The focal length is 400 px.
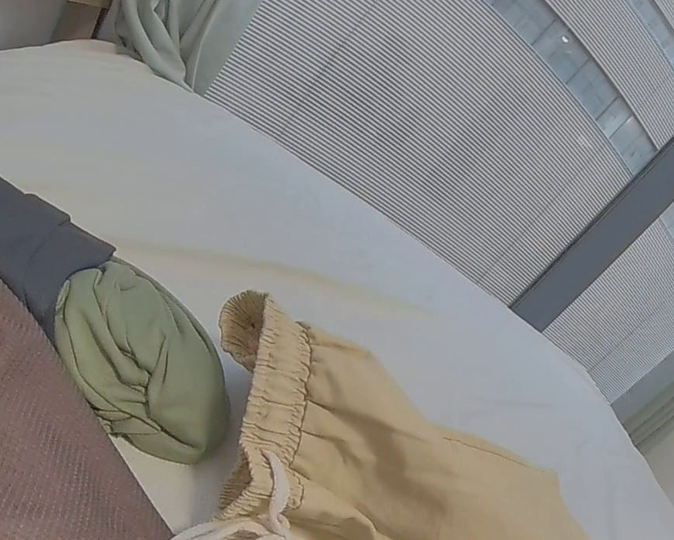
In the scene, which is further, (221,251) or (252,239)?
(252,239)

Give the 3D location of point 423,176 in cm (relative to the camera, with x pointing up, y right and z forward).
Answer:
(29.6, 25.9, 125.0)

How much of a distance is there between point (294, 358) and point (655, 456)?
220.5 cm

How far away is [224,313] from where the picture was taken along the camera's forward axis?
25.5 cm

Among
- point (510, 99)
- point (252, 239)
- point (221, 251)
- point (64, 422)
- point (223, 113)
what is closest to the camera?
point (64, 422)

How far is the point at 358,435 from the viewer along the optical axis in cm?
19.2

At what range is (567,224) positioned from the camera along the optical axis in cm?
133.2

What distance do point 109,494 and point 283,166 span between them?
0.77m

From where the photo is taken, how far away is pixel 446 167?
1.24 m

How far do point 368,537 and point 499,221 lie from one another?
4.293 ft

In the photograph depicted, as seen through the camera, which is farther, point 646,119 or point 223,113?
point 646,119

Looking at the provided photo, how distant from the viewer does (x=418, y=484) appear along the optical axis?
18.1 centimetres

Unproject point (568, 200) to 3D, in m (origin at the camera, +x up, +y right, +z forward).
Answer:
(0.281, 0.790, 1.295)

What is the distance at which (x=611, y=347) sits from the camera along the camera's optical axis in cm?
143.2

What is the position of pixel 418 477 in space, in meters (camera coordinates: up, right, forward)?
(-0.105, 0.041, 0.182)

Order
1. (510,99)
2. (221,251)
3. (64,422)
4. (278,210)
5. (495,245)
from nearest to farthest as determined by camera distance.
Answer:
(64,422) < (221,251) < (278,210) < (510,99) < (495,245)

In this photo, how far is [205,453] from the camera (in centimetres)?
20.7

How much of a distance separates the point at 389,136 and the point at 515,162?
1.359 feet

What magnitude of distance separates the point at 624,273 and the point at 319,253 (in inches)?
51.64

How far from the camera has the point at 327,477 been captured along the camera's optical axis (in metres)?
0.19

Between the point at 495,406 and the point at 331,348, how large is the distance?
1.293 feet

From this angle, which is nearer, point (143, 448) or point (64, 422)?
point (64, 422)

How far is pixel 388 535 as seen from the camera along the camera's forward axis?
0.18m
